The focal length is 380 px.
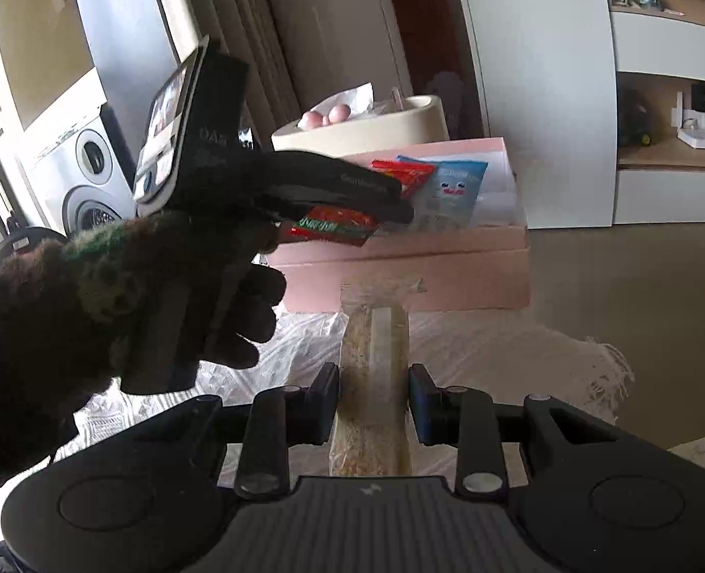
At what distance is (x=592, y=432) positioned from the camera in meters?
0.067

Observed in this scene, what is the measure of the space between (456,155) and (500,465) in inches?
14.23

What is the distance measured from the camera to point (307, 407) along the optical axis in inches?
3.67

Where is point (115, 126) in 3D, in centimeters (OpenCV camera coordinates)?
(-67.8, -45.0, 84.6)

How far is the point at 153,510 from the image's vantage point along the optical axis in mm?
46

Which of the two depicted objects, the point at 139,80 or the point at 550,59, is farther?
the point at 550,59

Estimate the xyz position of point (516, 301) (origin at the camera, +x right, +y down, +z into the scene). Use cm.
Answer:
(11.6, 1.1, 24.9)

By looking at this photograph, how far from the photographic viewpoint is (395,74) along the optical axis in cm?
91.7

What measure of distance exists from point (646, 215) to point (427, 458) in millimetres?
1357

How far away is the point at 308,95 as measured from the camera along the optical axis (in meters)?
0.950

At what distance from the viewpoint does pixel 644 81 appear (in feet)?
3.066

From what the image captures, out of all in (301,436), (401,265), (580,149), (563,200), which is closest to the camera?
(301,436)

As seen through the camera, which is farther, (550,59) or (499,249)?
(550,59)

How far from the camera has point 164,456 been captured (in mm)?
60

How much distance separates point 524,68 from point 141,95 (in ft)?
3.461

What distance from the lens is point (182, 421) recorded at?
0.077 meters

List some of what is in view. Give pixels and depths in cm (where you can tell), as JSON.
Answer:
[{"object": "pink box", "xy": [418, 264], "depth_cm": 25.4}, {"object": "red packet", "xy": [337, 229]}]

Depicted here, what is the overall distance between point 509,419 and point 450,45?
4.492 ft
